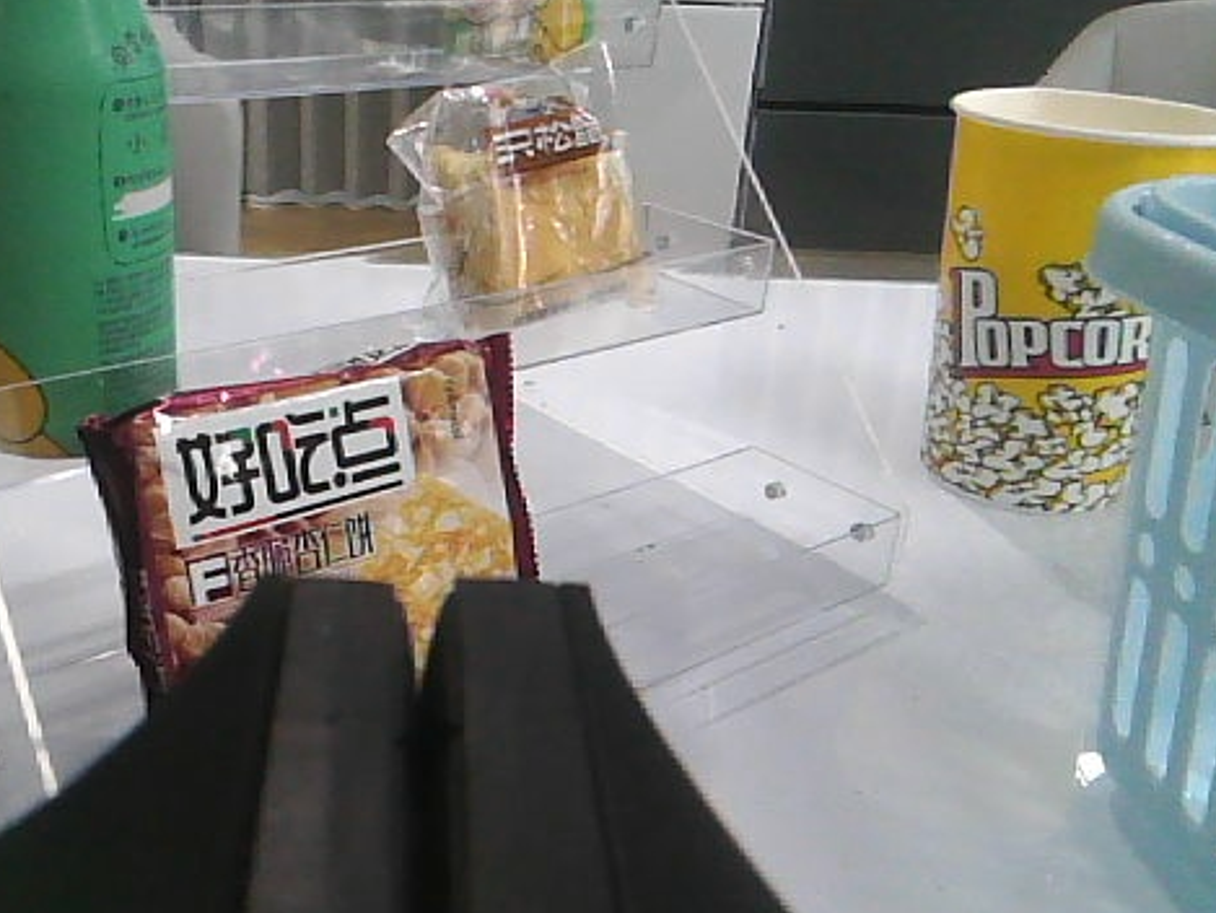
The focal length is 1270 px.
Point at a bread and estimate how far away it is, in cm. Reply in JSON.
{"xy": [540, 206], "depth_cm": 47.9}
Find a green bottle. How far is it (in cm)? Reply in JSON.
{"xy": [55, 128], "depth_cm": 34.4}
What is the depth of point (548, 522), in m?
0.569
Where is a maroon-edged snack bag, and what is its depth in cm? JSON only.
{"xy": [322, 501], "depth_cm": 37.1}
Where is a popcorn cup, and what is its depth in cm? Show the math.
Pixel: (1059, 294)
Endpoints: (1055, 511), (1105, 94)
Size in pixels = sqrt((1105 - 1055)^2 + (511 - 94)^2) = 420 px
Physical size ≈ 19.5 cm
Distance = focal length * physical size / size in pixels = 1270 * 19.5 / 420 = 59.0 cm
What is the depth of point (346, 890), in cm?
7.4
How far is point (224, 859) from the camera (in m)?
0.075
